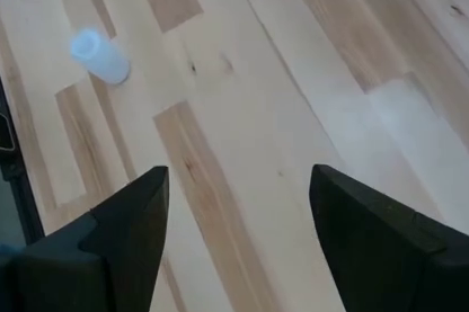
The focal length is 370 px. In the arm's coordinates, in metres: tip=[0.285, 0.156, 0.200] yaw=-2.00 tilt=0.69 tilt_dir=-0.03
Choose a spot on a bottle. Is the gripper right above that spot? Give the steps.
Bottle: at (94, 50)
Where the gripper would land: (294, 206)
Gap right in the picture ~ -0.155 m
Gap up in the picture ~ 0.128 m
Picture right, in the arm's axes = (cos(yaw), sin(yaw)) = (cos(-2.00), sin(-2.00)) = (-0.416, -0.909)
Picture up, in the arm's axes = (-sin(yaw), cos(yaw)) = (0.909, -0.416)
Move = gap right * picture right + gap up * picture up = -0.155 * (-0.416, -0.909) + 0.128 * (0.909, -0.416) = (0.181, 0.088) m
Goal = tip + move = (0.285, 0.156) + (0.181, 0.088) = (0.466, 0.244) m
Distance to move = sqrt(0.181**2 + 0.088**2) = 0.201 m
Lined up (within 0.02 m)? 0.201 >= 0.02, so no
